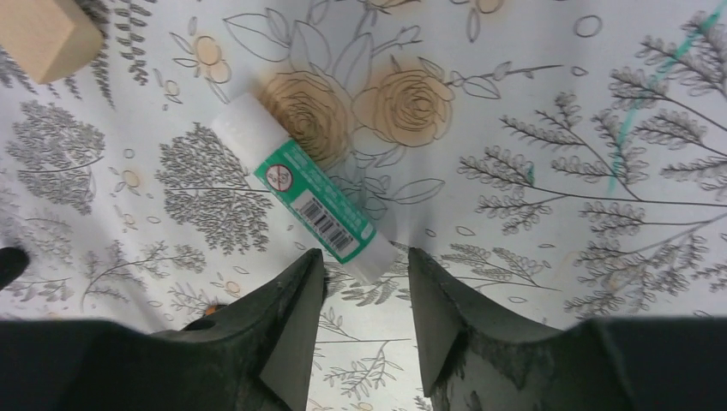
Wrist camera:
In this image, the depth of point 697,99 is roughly 4.0 in.
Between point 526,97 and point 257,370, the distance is 4.1 in.
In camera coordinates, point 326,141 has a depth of 5.5 in.
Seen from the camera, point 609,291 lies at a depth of 5.3 in.
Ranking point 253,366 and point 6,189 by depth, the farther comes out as point 6,189.
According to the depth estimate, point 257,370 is 2.4 in from the camera.
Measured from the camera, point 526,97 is 4.5 in away.
